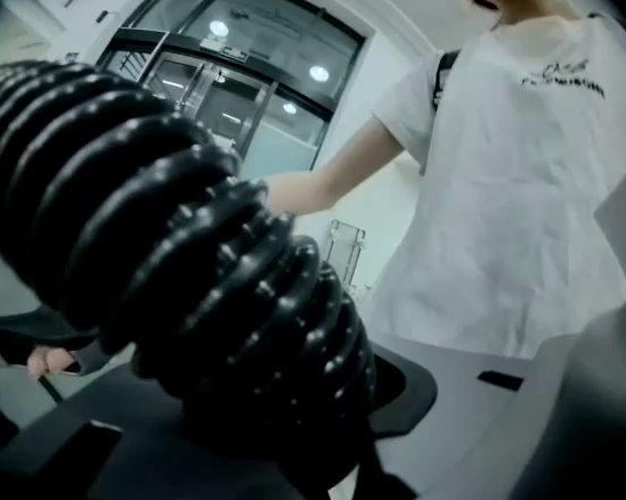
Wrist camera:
Q1. Let me know whether point 216,134 is farther from the camera than 0.7m.
A1. Yes

Q2. From this vantage point, how far off is point 323,245 (m)? Round it. Leave out the unit.
A2. 2.4

Q3. how far away is point 200,106 from the camera in this shot
Use m. Round it. Leave out the unit.
A3. 1.5

Q4. What is the depth value of point 315,234 (m)? Round it. Leave out the unit.
A4. 2.4

Q5. What is the depth value of point 339,144 (m)? Round it. Leave out the unit.
A5. 2.1

Q6. I'd like the distance from the camera to point 205,95. Use m. Round it. Leave out the unit.
A6. 1.5

Q7. How distant is point 216,134 from point 315,234 (m)? Round it. Leave out the unit.
A7. 1.8

